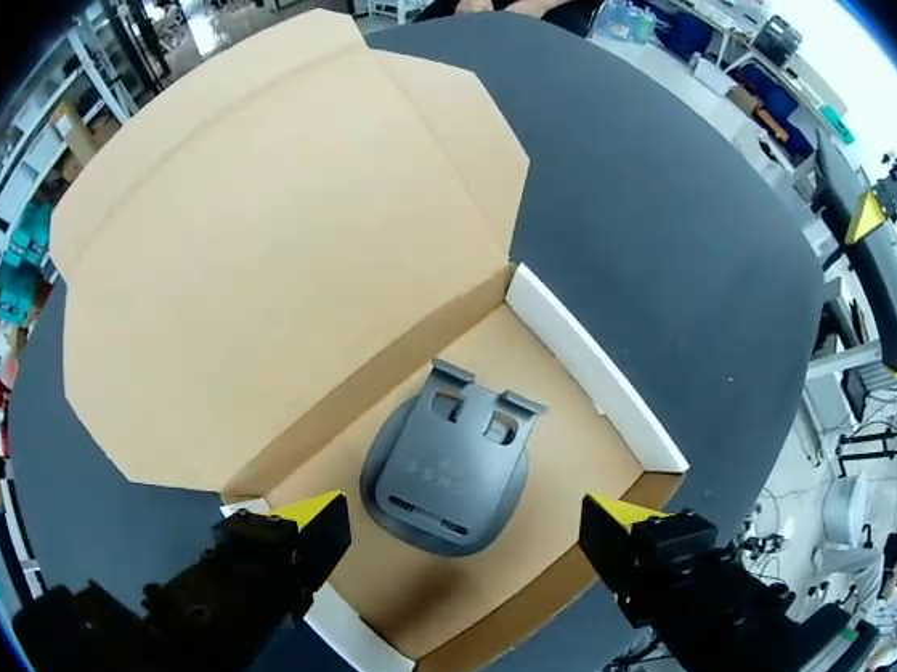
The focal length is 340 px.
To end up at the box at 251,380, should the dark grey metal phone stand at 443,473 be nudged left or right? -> left
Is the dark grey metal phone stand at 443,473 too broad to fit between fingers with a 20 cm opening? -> no
